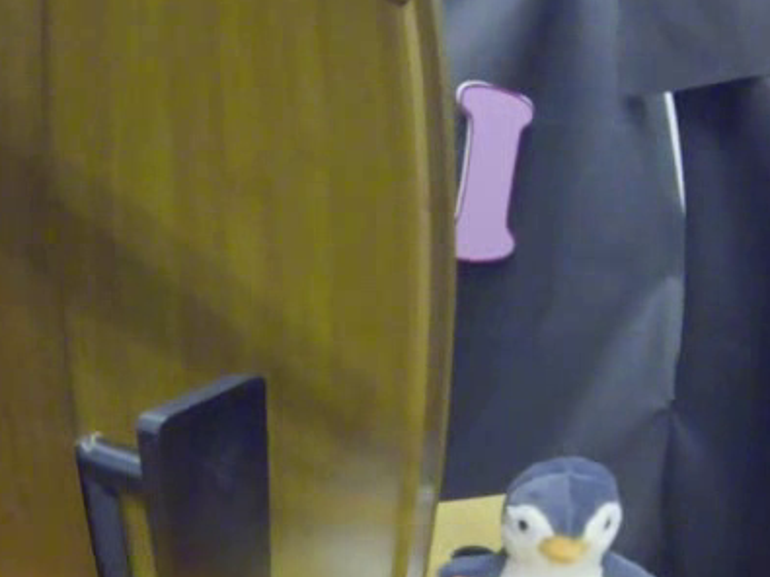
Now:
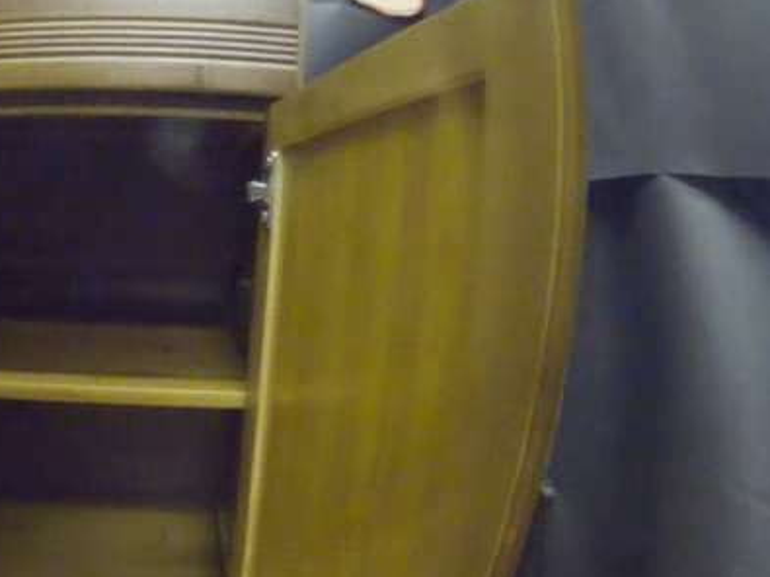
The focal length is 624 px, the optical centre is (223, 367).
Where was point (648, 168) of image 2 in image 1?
[750, 71]
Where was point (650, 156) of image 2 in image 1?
[749, 59]
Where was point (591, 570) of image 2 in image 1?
[732, 510]
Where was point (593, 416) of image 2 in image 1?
[720, 342]
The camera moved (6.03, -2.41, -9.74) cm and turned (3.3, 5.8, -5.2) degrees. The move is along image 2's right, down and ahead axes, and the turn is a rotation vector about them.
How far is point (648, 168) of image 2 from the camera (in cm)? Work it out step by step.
Match in image 1: (750, 71)
Lens distortion: too large to triangulate
Depth ≈ 65.8 cm
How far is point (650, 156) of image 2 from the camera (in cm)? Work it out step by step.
Match in image 1: (749, 59)
Lens distortion: too large to triangulate
Depth ≈ 65.2 cm
